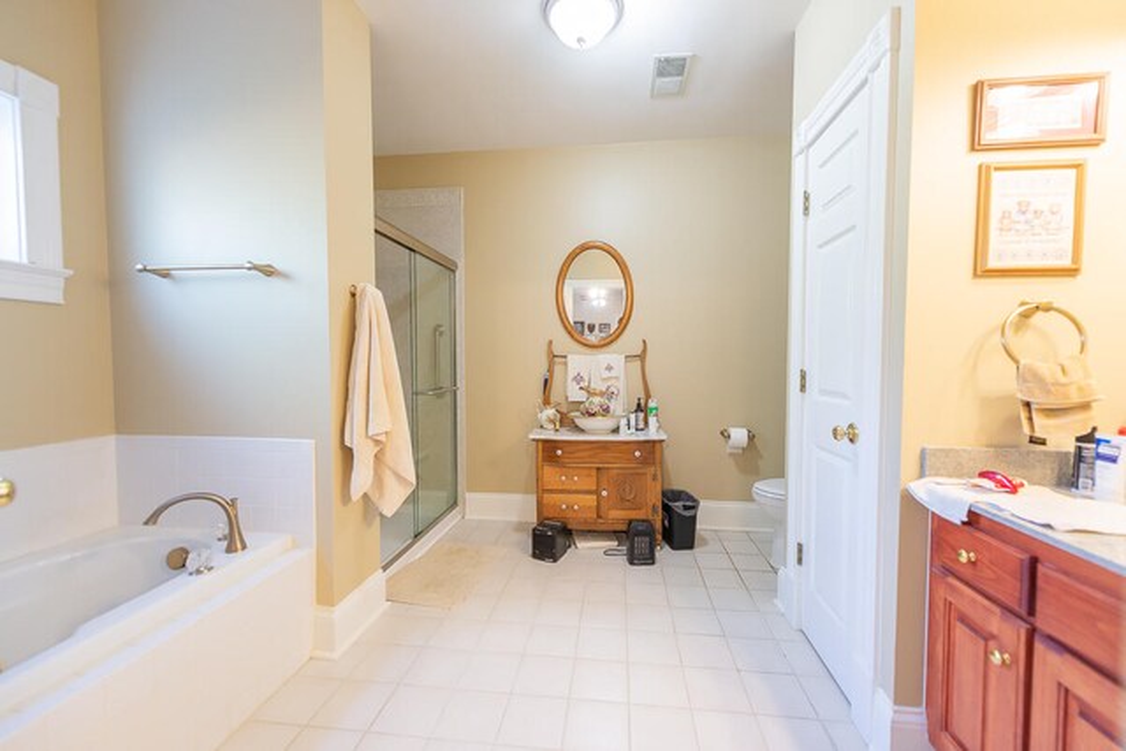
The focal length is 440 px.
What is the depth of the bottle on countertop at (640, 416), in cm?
295.7
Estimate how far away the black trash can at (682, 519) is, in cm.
272.7
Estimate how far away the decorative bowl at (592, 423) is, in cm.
288.3
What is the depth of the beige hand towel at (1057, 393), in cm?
107.2
